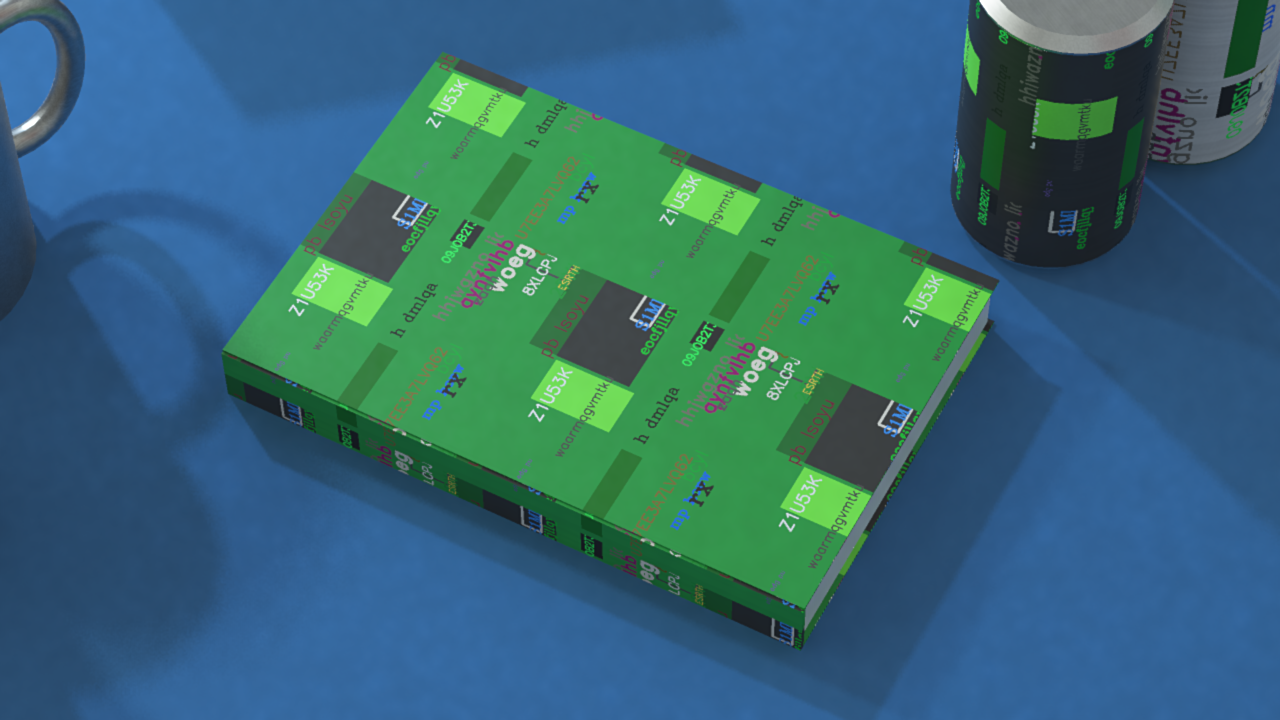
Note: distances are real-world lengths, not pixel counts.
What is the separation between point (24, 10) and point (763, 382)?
27.5cm

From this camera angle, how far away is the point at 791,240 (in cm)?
123.7

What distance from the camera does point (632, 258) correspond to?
1233 mm

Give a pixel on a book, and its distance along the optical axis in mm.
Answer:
(615, 345), 1211 mm

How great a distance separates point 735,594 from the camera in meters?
1.164

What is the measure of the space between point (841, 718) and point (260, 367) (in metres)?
0.226

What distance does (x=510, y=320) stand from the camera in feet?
3.995

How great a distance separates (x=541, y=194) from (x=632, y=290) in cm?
5.2

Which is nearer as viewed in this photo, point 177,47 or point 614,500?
point 614,500

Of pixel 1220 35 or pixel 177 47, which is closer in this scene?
pixel 1220 35

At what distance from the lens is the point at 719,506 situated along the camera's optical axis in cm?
117.4

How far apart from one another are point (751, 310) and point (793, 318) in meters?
0.014

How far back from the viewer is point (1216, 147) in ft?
4.185

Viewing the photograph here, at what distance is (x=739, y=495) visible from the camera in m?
1.176

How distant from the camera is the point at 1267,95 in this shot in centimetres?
127.3

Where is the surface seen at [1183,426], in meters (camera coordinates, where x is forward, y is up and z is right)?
(1.221, -0.022, 0.182)

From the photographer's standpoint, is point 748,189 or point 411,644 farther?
point 748,189

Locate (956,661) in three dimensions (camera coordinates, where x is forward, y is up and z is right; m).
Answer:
(1.168, -0.097, 0.102)
